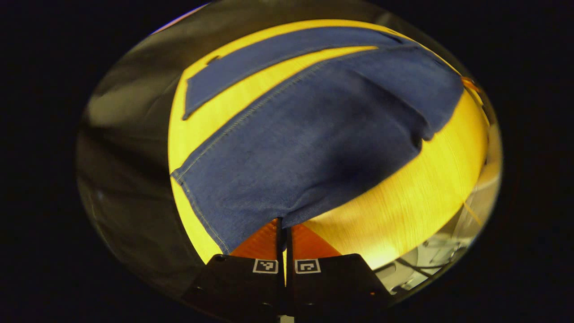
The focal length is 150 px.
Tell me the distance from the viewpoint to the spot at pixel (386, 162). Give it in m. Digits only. 0.114
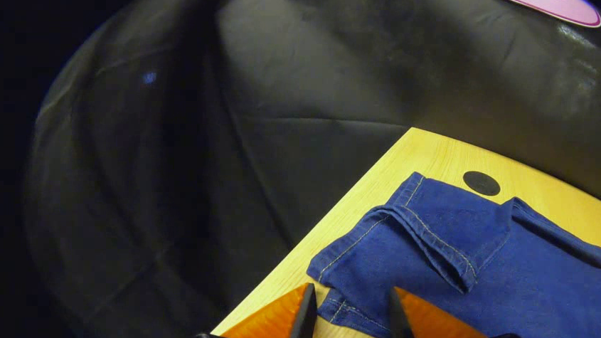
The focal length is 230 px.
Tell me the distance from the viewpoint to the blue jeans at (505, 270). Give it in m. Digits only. 0.123
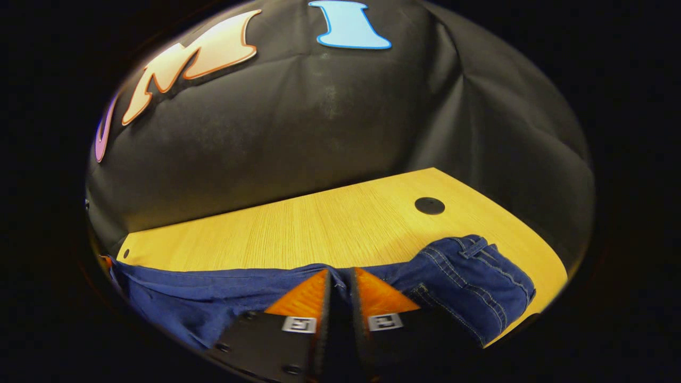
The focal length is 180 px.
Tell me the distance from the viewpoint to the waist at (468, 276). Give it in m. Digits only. 0.116
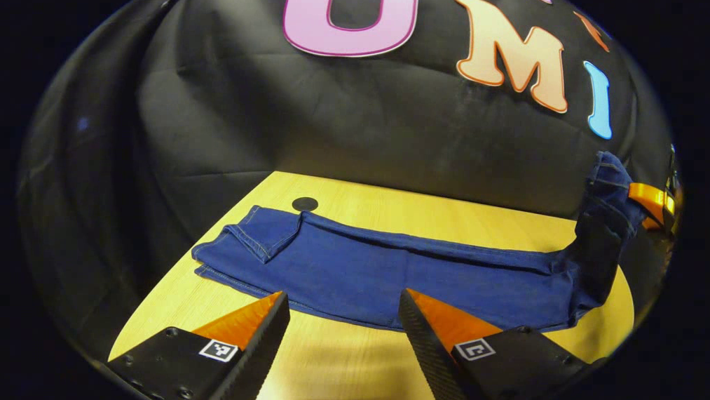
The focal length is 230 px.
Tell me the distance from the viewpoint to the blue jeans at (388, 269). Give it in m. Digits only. 0.319
